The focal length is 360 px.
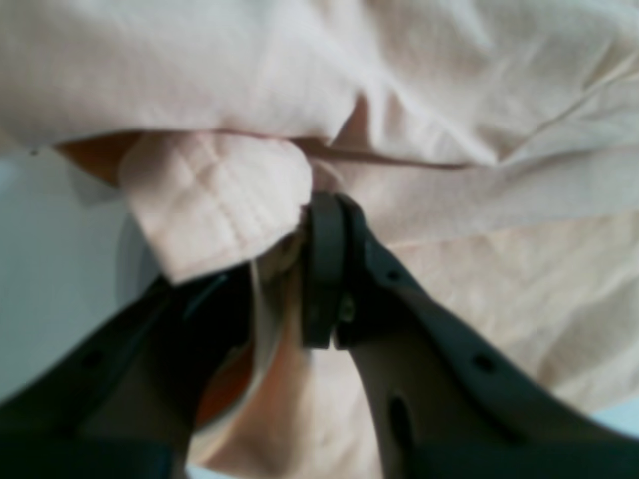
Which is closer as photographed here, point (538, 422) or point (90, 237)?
point (538, 422)

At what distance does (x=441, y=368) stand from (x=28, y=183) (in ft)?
0.41

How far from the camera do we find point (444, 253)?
0.449 ft

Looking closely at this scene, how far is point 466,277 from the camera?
13.8cm

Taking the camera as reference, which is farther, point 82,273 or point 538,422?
point 82,273

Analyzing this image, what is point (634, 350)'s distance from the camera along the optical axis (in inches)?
6.46

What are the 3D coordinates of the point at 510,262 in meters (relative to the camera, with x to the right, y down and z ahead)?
(0.071, 0.009, 0.142)

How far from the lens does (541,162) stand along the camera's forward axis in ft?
0.46

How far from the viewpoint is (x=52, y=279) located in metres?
0.11

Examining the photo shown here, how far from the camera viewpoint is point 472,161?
132 mm

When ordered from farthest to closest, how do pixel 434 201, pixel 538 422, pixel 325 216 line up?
1. pixel 434 201
2. pixel 325 216
3. pixel 538 422

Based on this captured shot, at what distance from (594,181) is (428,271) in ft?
0.24

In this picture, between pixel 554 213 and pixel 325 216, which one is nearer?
pixel 325 216

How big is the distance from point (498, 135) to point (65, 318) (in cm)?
15.8

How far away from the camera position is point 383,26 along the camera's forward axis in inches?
4.65

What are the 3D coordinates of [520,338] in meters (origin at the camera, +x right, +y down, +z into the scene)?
(0.077, 0.038, 0.145)

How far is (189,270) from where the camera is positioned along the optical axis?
8.1 centimetres

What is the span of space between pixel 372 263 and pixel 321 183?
41mm

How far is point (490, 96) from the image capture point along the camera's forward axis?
0.13 meters

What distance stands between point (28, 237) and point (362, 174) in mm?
108

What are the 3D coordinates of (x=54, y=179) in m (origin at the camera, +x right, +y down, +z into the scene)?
(-0.082, -0.019, 0.105)

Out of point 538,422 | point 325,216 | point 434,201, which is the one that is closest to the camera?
point 538,422
